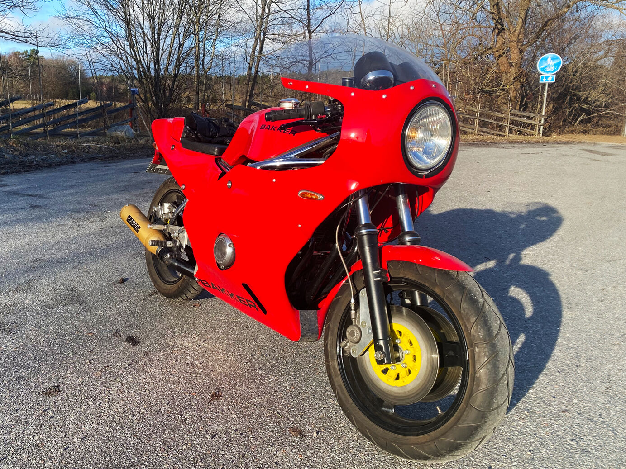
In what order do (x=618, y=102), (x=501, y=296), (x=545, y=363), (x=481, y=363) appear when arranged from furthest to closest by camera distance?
1. (x=618, y=102)
2. (x=501, y=296)
3. (x=545, y=363)
4. (x=481, y=363)

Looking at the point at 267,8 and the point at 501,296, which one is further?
the point at 267,8

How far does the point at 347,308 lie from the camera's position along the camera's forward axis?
7.38 feet

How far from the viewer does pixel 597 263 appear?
176 inches

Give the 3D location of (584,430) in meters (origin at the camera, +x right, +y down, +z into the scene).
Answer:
(1.26, 0.91, 2.25)

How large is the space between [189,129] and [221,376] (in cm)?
168

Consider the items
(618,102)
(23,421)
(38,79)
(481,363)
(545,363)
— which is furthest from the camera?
(618,102)

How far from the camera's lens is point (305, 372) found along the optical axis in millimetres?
2781

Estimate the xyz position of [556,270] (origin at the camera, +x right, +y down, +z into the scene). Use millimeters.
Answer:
(2153, 317, 4282)

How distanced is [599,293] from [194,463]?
3287 millimetres

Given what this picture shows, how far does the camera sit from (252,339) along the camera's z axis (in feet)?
10.4

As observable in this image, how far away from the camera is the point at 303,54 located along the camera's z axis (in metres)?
2.76

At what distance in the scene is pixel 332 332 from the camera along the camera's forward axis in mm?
2294

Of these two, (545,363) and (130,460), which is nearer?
(130,460)

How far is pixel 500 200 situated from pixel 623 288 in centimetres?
320

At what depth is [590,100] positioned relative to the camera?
24.3 meters

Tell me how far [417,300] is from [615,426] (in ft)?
3.75

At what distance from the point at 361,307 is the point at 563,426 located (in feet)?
3.69

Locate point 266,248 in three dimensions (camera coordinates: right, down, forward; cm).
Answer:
(-23, 7, 246)

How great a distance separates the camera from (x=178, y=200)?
384 centimetres

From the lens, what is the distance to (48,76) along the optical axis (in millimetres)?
15195

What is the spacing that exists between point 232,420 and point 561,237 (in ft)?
14.2

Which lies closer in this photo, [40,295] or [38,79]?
[40,295]
